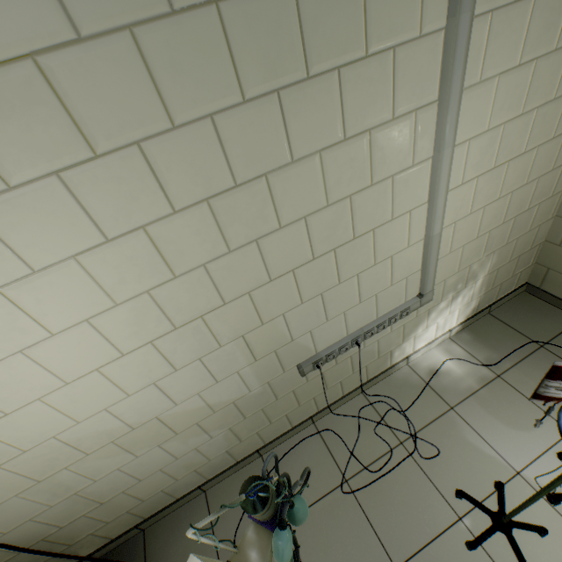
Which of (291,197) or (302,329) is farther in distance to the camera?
(302,329)

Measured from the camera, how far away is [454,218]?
177 centimetres

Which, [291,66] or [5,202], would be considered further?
[291,66]

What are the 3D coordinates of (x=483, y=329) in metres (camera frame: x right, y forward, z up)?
(1.90, 2.64, -0.46)

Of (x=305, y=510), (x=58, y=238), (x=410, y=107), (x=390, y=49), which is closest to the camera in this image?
(x=58, y=238)

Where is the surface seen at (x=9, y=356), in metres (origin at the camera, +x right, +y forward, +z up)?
(-1.02, 1.06, -0.28)

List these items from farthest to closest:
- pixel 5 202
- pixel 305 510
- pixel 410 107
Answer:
1. pixel 305 510
2. pixel 410 107
3. pixel 5 202

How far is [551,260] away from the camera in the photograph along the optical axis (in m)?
2.49

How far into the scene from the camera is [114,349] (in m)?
1.24

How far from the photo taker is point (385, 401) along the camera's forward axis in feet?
7.77

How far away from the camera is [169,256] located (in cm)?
112

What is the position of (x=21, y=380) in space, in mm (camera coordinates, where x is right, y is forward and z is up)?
(-1043, 1130, -401)

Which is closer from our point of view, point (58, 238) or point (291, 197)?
point (58, 238)

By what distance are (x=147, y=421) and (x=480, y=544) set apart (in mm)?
2074

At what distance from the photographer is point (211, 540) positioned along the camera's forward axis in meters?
1.07

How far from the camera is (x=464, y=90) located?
4.25 ft

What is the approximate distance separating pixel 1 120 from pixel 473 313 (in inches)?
130

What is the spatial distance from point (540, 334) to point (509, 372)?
1.74ft

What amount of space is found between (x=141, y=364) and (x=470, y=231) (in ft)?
7.12

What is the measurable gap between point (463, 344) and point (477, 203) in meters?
1.41

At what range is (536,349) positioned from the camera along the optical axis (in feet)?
7.85

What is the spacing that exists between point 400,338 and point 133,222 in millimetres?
2108

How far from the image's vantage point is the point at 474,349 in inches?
99.3
